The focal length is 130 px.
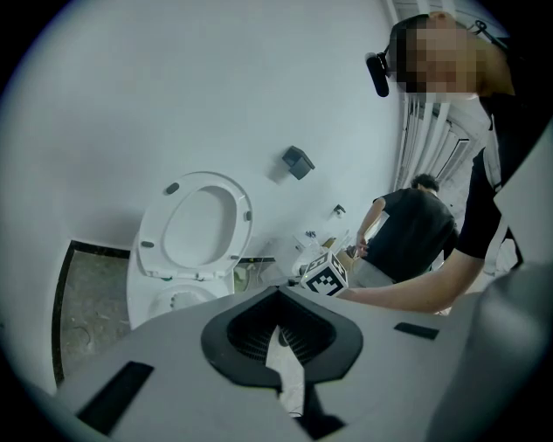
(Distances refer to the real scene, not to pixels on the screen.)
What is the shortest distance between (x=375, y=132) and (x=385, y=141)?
40.1 centimetres

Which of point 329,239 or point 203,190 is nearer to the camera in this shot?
point 203,190

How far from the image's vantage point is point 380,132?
1.066 meters

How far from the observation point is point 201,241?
17.55 inches

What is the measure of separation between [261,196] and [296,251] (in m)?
0.570

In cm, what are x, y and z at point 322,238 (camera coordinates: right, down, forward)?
(73.3, 27.1, 201.5)

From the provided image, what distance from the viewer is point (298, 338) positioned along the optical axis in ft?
0.255

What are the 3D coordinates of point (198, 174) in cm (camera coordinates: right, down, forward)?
(-22.0, -13.2, 32.9)

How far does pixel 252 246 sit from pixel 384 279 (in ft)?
3.534

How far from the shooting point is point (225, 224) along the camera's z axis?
0.470 meters

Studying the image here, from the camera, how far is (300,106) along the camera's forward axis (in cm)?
58.9

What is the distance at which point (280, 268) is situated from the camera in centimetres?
121.4

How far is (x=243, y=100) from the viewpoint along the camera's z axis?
1.496 ft

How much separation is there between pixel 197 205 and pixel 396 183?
366.6cm

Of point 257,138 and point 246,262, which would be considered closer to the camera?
point 257,138

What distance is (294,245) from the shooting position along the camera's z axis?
1.150 meters

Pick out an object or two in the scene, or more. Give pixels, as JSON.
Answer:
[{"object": "toilet", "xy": [171, 300]}]

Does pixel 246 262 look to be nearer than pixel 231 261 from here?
No
